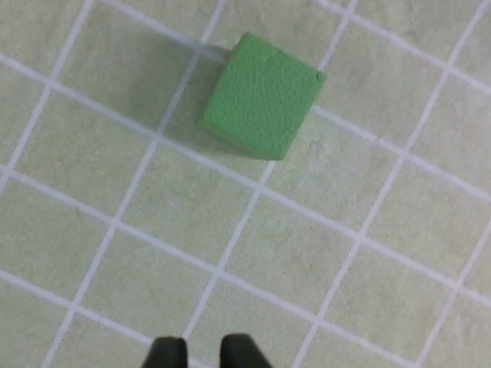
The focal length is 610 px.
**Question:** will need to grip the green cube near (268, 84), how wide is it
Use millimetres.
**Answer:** 34 millimetres.

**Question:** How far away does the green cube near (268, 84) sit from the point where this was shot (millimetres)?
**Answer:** 222 millimetres.

